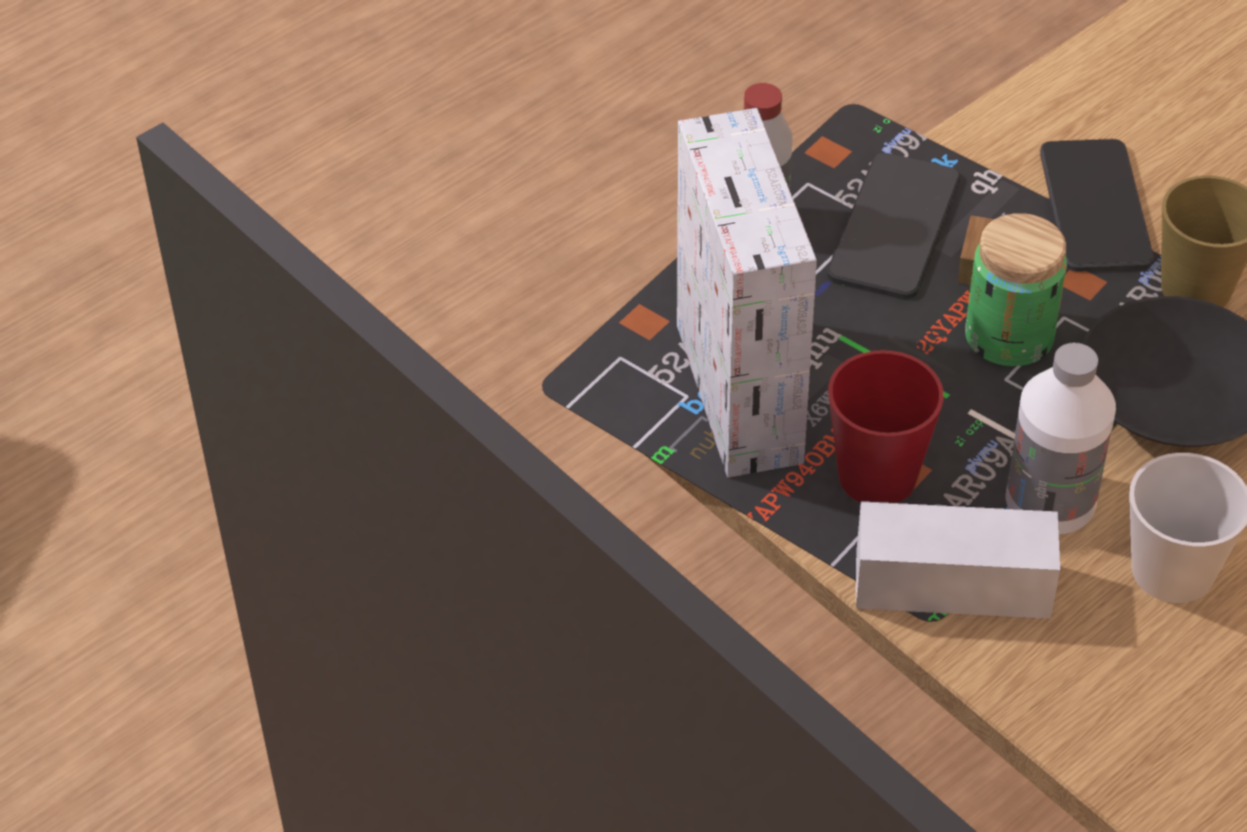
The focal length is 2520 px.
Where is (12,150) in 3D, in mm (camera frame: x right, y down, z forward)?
(-770, -334, 3179)

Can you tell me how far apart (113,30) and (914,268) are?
1.624 metres

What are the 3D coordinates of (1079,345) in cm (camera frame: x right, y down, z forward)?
(32.2, -5.0, 178.3)

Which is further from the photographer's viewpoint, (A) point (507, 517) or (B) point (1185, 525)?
(B) point (1185, 525)

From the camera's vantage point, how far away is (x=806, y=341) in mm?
1814

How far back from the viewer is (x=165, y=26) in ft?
10.939

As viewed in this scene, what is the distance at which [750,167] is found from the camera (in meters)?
1.814

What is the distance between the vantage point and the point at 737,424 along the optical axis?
1.865m

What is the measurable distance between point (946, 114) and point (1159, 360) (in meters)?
1.270

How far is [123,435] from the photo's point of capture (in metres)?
2.862

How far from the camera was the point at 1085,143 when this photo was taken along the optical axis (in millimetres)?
2137

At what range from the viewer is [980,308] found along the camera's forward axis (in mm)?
1947

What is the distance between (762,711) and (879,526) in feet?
1.808

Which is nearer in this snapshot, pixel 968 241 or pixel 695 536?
pixel 968 241

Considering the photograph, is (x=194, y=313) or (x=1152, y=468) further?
(x=1152, y=468)

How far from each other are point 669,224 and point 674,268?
102.6 centimetres

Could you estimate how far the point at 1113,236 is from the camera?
206.3cm
